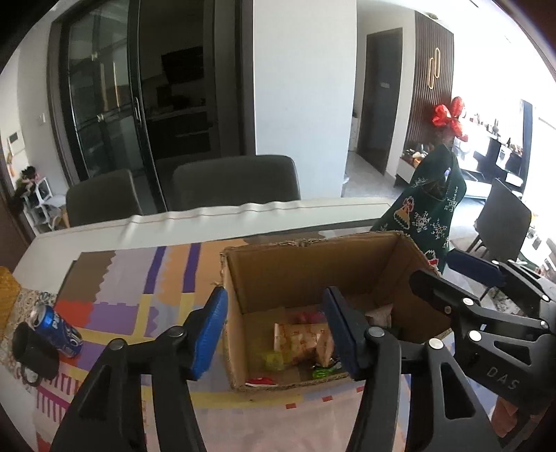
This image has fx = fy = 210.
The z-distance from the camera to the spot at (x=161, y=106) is 2.56 m.
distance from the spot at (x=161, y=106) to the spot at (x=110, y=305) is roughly 3.47 m
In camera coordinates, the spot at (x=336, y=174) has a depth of 1.39 m.
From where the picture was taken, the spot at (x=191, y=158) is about 2.91 m away.
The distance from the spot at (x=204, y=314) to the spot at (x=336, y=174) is 1.45 m.
